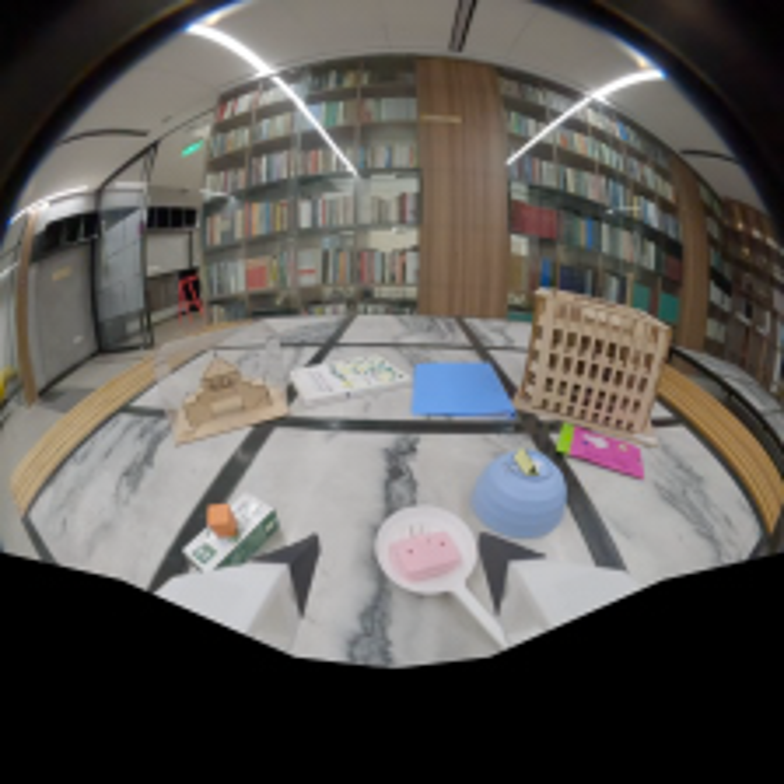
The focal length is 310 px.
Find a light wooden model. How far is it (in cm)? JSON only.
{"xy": [229, 400], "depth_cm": 63.2}
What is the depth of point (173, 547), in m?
0.30
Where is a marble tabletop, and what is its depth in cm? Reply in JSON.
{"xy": [351, 481], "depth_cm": 46.4}
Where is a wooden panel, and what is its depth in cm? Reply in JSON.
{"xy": [460, 183], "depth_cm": 189.0}
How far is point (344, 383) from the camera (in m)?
0.77
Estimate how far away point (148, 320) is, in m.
2.87
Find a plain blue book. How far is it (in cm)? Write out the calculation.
Location: (463, 390)
Edges: (414, 388), (502, 388)
Size in pixels = 502 - 414 = 88 px
Actual size ≈ 22.9 cm
Depth = focal length * actual size / size in pixels = 310 * 22.9 / 88 = 80.7 cm
